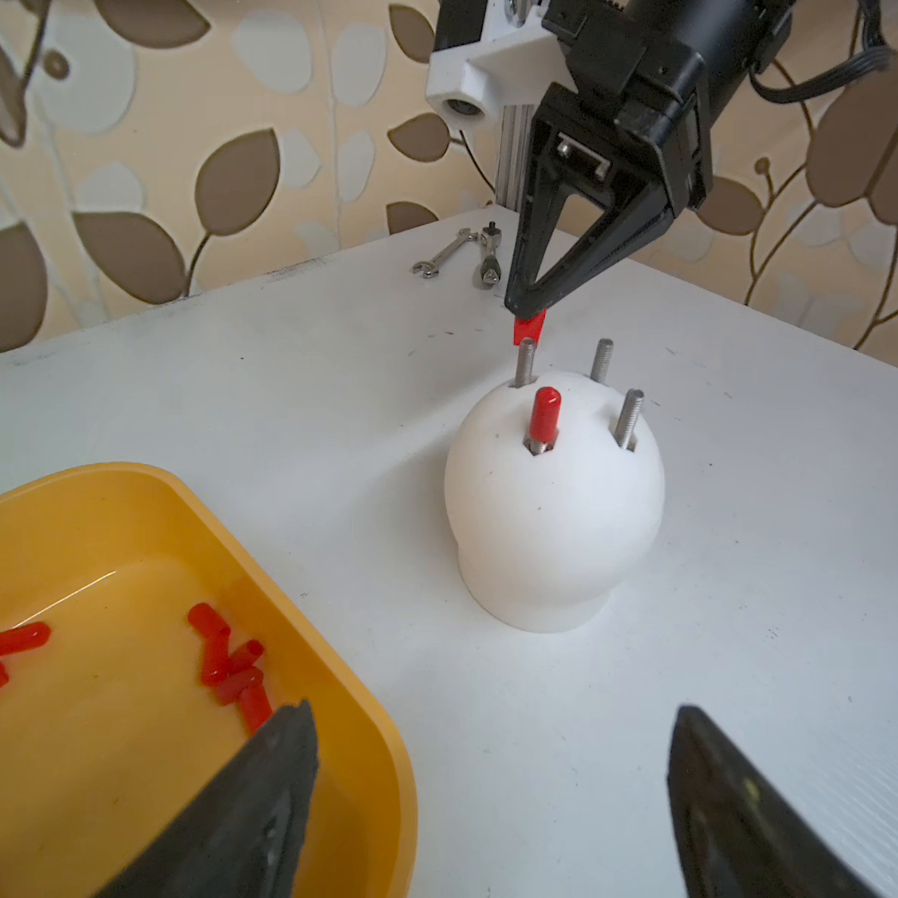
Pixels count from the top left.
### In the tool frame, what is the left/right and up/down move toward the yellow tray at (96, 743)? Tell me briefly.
0.174 m left and 0.121 m down in the gripper's frame.

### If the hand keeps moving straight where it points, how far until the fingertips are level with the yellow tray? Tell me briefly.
0.079 m forward.

